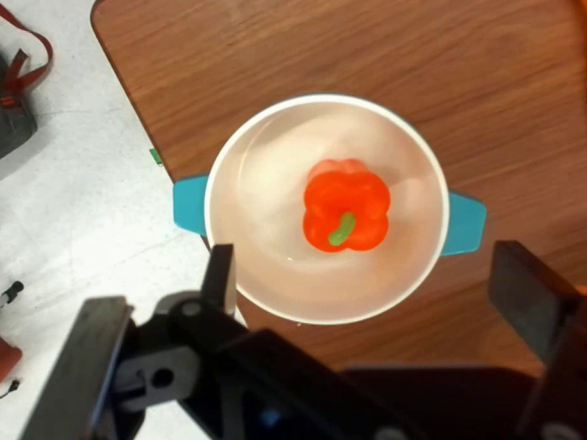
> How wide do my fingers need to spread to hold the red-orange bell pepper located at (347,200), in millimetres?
51 mm
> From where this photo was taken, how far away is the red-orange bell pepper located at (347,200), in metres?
0.278 m
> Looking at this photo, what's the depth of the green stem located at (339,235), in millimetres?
278 mm
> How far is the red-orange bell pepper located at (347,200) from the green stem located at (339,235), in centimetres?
2.1 cm
